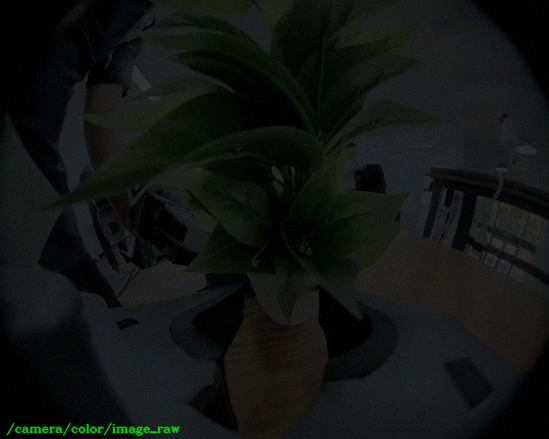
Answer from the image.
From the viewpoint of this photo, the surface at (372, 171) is 1.3 m away.
